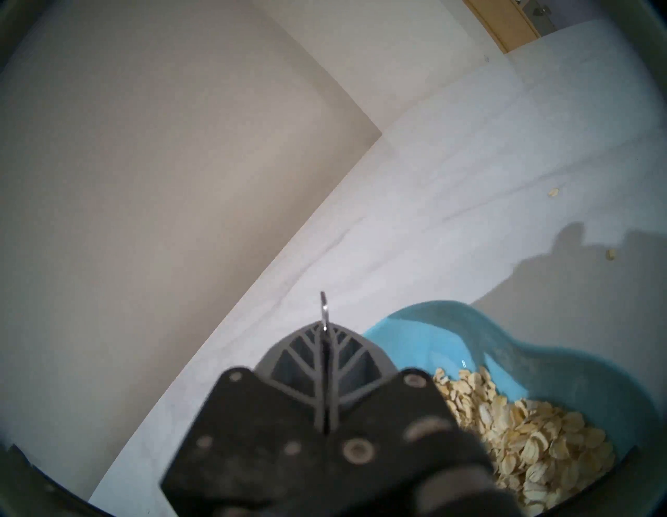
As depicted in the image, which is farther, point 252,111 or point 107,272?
point 252,111

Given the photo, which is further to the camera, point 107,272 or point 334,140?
point 334,140

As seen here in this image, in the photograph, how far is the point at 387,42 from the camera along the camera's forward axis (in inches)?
27.24

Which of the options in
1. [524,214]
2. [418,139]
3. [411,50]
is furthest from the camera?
[411,50]

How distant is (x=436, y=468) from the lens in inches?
1.63

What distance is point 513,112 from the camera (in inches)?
11.19

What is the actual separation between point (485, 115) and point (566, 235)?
1.006ft

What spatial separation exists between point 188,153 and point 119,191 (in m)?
0.244

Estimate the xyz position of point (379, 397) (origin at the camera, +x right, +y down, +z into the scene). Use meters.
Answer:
(0.013, 0.038, 0.066)

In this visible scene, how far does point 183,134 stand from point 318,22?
595 mm

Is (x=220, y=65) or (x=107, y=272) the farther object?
(x=220, y=65)

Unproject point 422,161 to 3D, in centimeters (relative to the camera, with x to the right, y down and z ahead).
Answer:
(15.6, -15.7, 41.0)

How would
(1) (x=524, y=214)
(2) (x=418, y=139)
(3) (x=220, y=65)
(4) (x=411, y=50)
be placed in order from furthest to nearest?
(3) (x=220, y=65), (4) (x=411, y=50), (2) (x=418, y=139), (1) (x=524, y=214)

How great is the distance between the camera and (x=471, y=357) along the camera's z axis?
0.112 metres

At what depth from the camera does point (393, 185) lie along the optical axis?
0.436m

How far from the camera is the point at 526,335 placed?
11.8 centimetres

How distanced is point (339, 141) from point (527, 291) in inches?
37.65

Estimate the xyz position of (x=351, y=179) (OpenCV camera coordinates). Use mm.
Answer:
(65, -224, 735)

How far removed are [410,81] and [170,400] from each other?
1152mm

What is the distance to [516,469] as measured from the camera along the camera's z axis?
72mm

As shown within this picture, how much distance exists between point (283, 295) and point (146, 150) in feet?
2.239

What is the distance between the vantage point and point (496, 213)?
0.198 m

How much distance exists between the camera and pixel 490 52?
0.558 meters
